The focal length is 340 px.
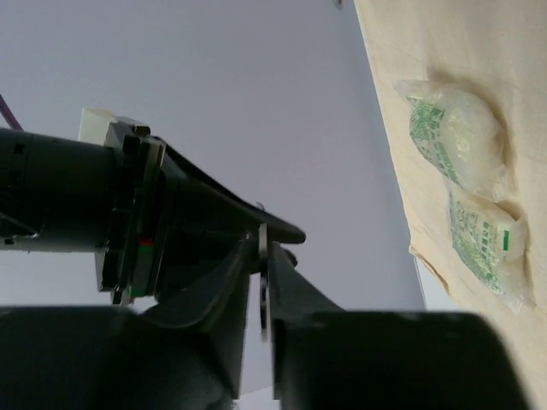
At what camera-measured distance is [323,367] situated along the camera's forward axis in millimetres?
30

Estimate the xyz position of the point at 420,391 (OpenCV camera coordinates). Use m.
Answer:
(0.013, 0.016, 0.028)

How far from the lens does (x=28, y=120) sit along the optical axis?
54.1 cm

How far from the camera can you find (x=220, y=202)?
0.155 metres

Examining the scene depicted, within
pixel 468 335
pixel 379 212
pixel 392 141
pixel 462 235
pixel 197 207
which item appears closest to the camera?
pixel 468 335

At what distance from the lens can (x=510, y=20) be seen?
0.597ft

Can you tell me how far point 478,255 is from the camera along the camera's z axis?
0.277m

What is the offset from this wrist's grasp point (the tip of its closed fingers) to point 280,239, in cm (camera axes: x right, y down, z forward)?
(1.0, -0.1, 3.0)

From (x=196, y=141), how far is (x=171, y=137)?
0.041 metres

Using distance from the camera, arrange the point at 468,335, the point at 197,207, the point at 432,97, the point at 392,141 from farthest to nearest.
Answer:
1. the point at 392,141
2. the point at 432,97
3. the point at 197,207
4. the point at 468,335

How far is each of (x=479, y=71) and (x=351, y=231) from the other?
1.435 feet

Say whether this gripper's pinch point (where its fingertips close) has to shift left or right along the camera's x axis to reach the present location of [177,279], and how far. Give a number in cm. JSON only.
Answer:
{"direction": "left", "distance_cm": 4.0}

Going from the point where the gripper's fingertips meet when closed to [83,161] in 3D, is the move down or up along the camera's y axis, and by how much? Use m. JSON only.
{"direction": "up", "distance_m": 0.038}

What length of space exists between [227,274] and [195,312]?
2.9 cm

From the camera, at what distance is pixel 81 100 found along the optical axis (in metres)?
0.534

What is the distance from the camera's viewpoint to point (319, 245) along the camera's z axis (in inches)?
25.52

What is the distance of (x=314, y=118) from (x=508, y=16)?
0.383 m

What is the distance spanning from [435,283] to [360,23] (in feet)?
1.337

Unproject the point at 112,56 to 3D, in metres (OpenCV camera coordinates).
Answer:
(-0.246, -0.235, 0.513)

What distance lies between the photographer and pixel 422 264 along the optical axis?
0.571 meters

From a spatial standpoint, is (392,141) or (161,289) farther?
(392,141)

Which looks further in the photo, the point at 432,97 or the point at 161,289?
the point at 432,97

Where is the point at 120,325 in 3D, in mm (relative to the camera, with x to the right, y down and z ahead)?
(-16, 12, 35)

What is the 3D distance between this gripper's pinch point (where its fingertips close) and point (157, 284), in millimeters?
53

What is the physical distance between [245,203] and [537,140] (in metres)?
0.172

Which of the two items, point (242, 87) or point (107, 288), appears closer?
point (107, 288)

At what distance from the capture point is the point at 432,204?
41.1cm
